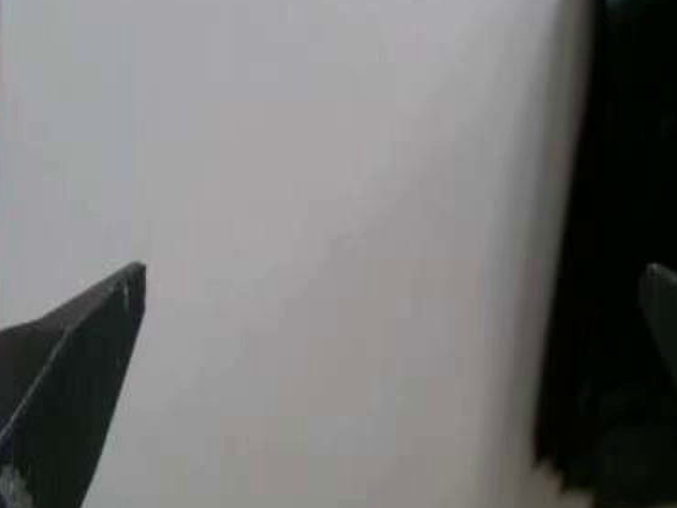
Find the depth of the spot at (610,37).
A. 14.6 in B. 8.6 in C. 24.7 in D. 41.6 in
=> A
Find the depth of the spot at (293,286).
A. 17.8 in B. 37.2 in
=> A
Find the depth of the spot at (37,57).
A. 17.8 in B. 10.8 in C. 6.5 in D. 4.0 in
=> A
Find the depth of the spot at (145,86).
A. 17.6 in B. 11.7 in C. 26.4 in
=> A
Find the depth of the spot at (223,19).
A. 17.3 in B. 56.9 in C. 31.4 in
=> A
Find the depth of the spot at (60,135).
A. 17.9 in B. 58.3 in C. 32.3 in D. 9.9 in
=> A
